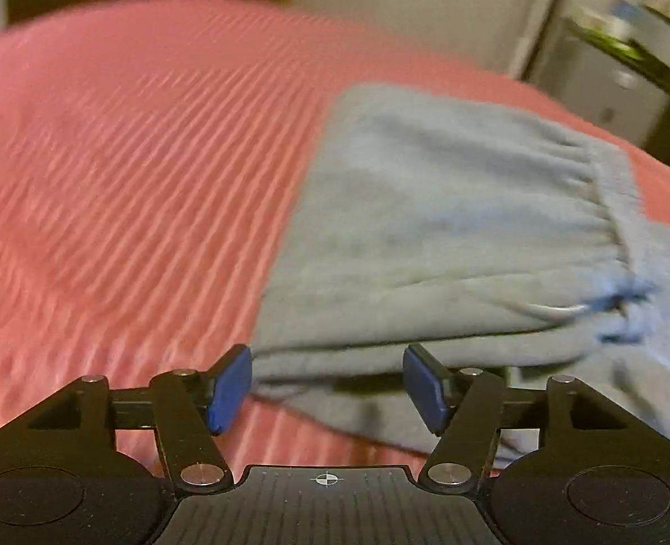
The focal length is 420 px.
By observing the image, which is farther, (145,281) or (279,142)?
(279,142)

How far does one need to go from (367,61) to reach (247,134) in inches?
8.65

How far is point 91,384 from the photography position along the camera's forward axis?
0.085m

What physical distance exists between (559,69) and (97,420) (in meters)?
1.812

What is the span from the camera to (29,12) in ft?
5.682

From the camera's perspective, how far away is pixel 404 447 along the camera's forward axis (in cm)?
16.1

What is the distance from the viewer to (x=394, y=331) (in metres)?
0.179

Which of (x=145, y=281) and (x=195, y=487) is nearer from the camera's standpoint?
(x=195, y=487)

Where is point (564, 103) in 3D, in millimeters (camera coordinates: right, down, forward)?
(897, -647, 1347)

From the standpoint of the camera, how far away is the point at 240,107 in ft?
1.142

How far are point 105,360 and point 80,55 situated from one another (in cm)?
39.9

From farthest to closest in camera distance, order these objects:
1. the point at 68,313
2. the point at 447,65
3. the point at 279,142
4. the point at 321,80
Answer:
the point at 447,65 > the point at 321,80 > the point at 279,142 > the point at 68,313

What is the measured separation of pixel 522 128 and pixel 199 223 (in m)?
0.237

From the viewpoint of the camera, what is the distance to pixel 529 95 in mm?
510

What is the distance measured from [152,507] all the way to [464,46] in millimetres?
2132

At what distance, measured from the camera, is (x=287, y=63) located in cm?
41.8

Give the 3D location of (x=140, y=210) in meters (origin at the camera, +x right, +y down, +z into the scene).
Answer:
(-0.130, -0.041, 0.255)

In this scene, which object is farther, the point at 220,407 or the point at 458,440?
the point at 220,407

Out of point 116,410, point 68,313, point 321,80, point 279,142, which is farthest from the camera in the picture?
point 321,80

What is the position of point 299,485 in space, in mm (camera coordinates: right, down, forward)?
(-6, 34, 60)

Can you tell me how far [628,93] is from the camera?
3.991 feet

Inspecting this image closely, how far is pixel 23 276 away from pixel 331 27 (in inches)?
19.70

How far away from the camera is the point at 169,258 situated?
0.237m
